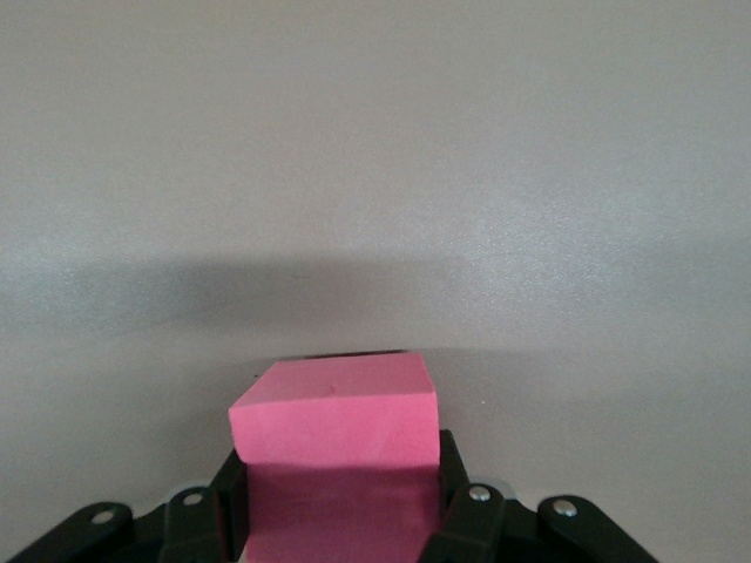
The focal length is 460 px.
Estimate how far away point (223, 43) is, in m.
0.20
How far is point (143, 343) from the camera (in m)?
0.20
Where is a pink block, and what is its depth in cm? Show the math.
Pixel: (335, 434)
Edge pixels: (249, 468), (438, 455)
Size in pixels = √((438 - 249)² + (468 - 455)²) = 189 px
True size ≈ 5.3 cm
Depth = focal length · true size / size in pixels = 460 · 5.3 / 189 = 12.9 cm
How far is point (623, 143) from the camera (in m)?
0.19
